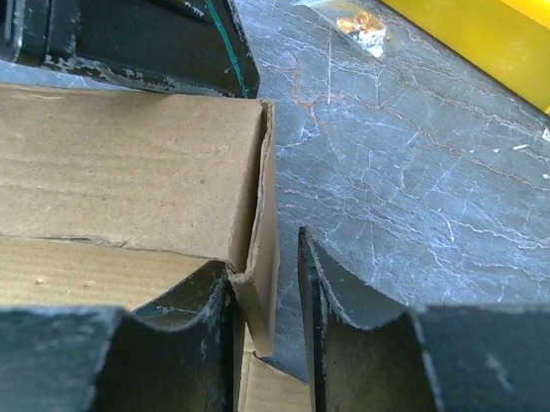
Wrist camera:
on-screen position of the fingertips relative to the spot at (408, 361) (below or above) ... Above
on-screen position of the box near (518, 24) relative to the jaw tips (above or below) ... Above
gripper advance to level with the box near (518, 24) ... 3.7 inches
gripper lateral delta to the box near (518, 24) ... Right: 4.6 inches
